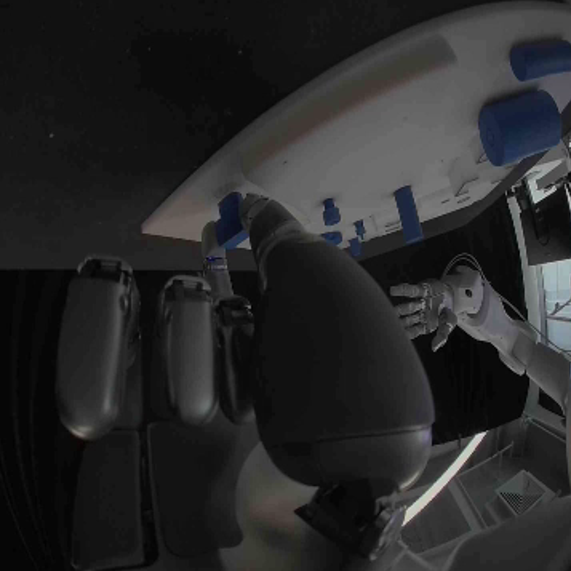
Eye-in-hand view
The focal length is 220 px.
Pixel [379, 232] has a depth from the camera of 35.6 cm.
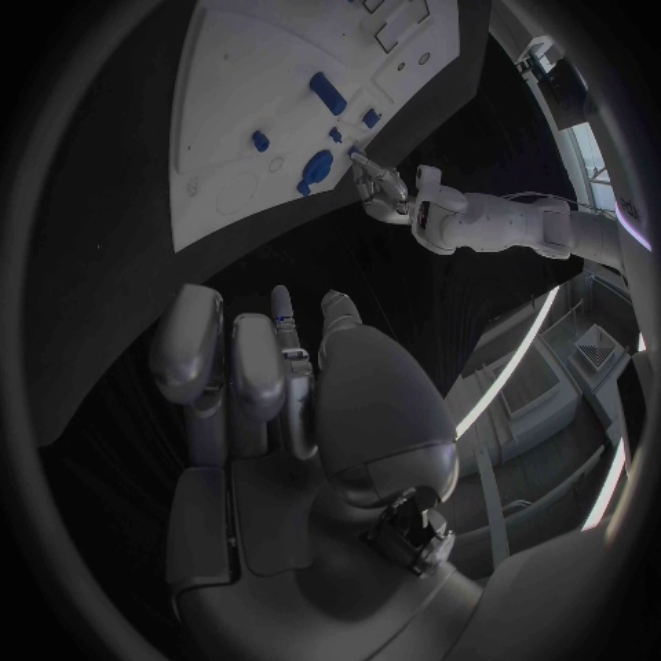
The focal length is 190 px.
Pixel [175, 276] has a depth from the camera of 23.0 cm.
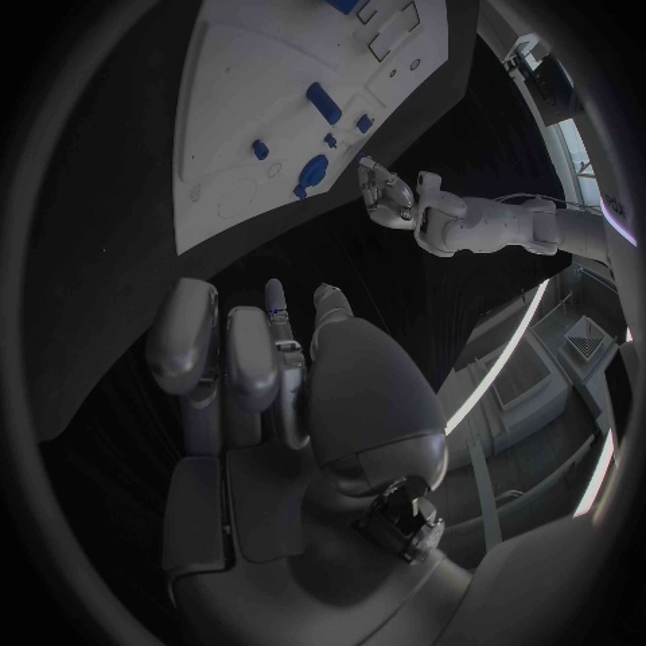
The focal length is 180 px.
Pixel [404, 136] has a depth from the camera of 42.3 cm.
